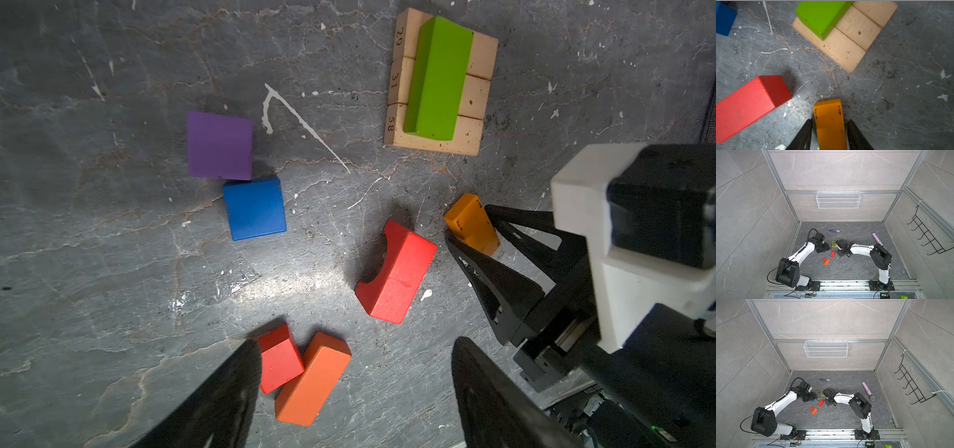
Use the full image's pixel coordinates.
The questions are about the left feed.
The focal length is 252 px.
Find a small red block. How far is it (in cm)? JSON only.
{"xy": [279, 358], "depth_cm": 16.9}
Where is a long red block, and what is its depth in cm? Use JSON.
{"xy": [399, 271], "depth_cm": 17.2}
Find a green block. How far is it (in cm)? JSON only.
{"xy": [437, 78], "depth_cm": 14.8}
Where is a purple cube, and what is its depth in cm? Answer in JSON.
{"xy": [219, 146], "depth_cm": 12.7}
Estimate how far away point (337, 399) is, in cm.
21.5
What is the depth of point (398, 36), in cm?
15.8
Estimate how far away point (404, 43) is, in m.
0.152
